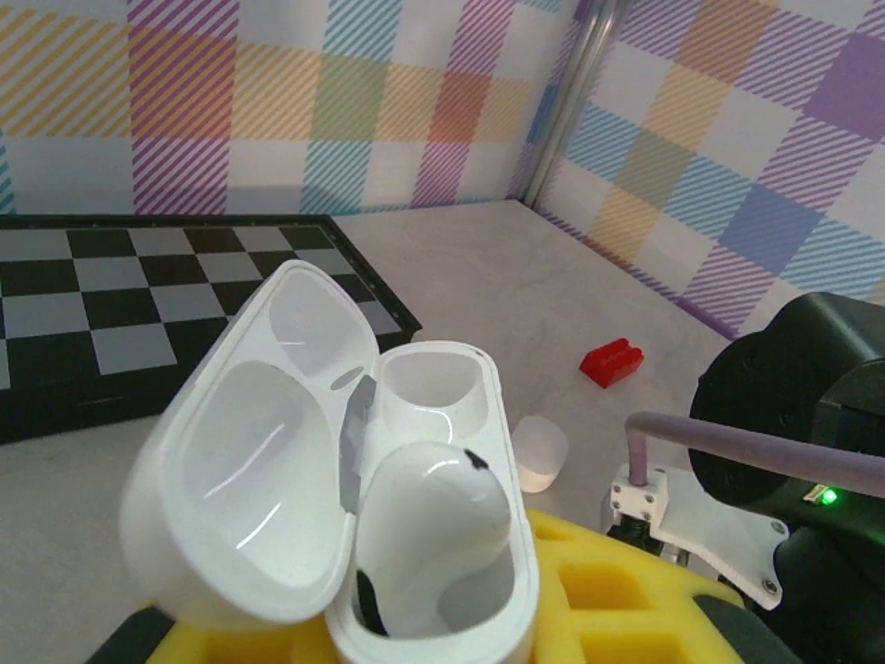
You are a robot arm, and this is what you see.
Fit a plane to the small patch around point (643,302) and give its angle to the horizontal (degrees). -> 0
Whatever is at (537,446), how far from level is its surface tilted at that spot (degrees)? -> 3
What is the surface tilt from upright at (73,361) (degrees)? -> 89
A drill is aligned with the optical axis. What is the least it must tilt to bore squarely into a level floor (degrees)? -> 57
